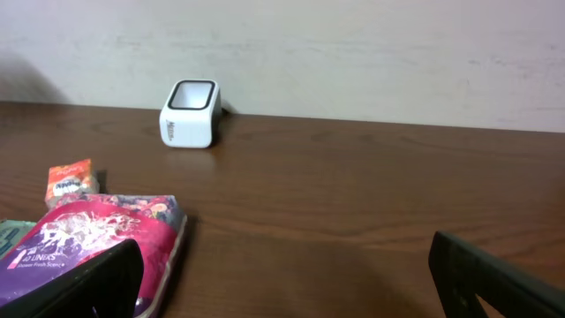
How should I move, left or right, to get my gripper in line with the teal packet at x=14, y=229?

Confirmed: left.

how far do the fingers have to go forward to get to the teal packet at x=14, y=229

6.0 in.

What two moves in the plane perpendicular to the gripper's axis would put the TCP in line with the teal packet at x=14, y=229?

The gripper should go 10.4 in left and 4.3 in down.

